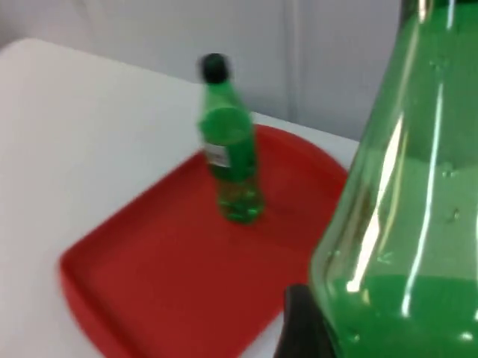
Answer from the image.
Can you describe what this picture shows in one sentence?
A small green bottle with a dark top is seen with a flat red object on a white surface, while a large, shiny green object fills the right side of the view up close.
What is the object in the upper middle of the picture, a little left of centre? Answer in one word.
Bottle
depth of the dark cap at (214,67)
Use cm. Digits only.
43.5
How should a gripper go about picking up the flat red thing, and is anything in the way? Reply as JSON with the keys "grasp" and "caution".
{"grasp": "pinch it by an exposed edge and lift it level", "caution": "a green bottle appears to be standing on it, so move that off first"}
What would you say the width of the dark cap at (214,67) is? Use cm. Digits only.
2.7
